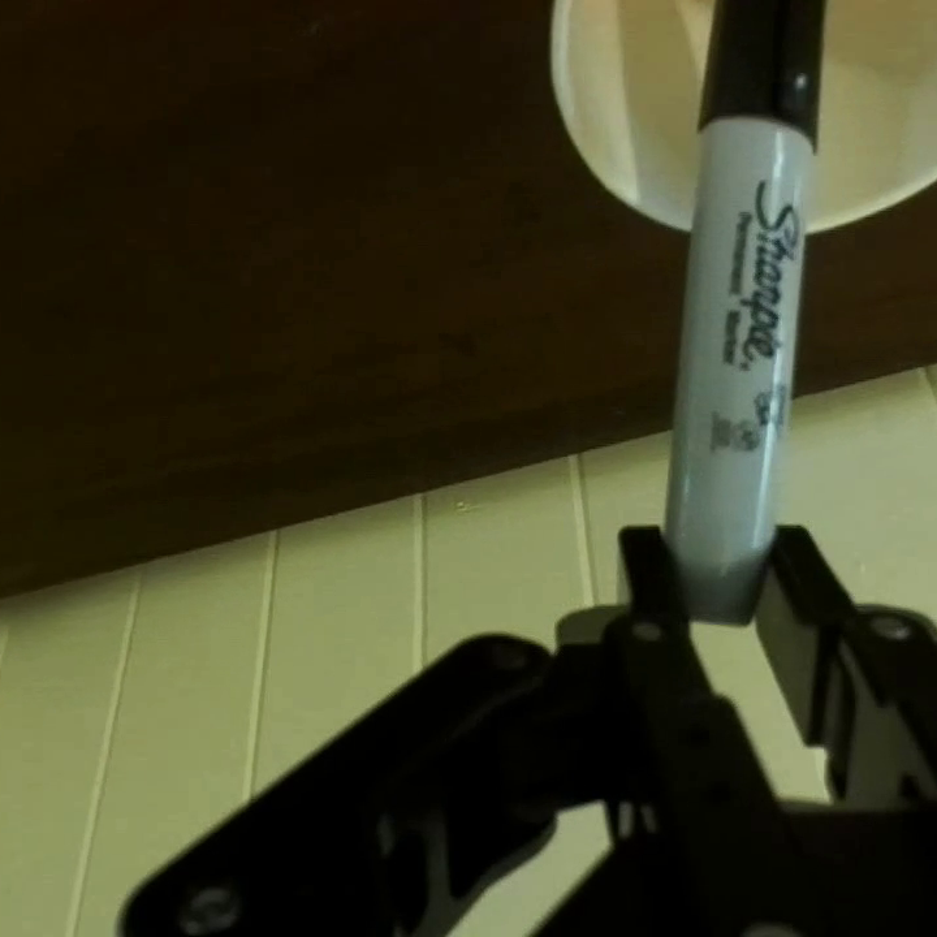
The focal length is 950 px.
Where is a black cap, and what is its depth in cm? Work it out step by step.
Pixel: (742, 86)
Edges: (707, 64), (818, 72)
Span in pixels = sqrt((818 - 707)^2 + (72 - 64)^2) = 111 px
Real span ≈ 1.8 cm
Depth = focal length * real span / span in pixels = 950 * 1.8 / 111 = 15.4 cm
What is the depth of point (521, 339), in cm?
38.1
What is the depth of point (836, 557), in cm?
39.6
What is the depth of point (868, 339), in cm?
39.9
